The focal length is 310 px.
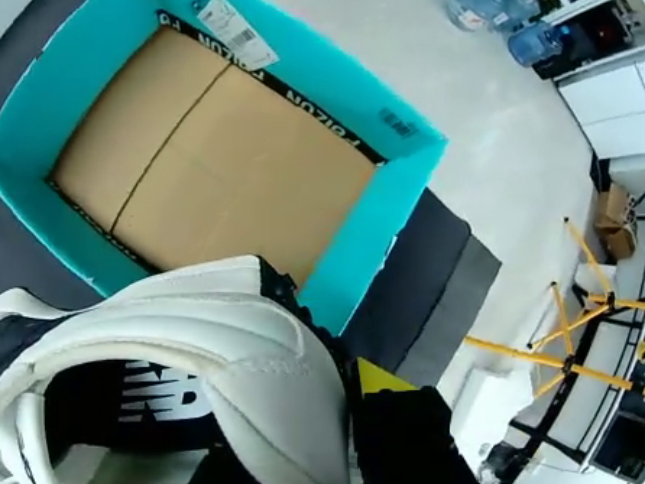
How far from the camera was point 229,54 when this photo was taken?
325mm

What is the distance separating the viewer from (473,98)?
1.419 metres

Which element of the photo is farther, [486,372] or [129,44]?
[486,372]

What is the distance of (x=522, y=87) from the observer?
1557 mm

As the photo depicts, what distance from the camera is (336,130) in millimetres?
378

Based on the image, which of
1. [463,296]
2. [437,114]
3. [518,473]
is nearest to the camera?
[463,296]

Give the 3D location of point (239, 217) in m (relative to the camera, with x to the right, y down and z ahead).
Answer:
(-0.101, -0.030, 0.361)

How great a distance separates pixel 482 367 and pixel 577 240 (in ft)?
4.383

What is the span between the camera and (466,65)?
1407 millimetres

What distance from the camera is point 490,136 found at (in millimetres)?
1455

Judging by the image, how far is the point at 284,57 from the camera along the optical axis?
11.08 inches

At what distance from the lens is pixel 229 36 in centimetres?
28.7

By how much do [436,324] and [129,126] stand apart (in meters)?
0.535

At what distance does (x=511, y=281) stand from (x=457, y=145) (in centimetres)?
83.7

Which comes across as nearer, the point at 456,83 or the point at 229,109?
the point at 229,109

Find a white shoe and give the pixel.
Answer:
[185, 372]

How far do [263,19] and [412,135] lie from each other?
19.2 centimetres

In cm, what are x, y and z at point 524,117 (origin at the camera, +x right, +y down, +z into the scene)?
(130.8, -82.8, 155.0)
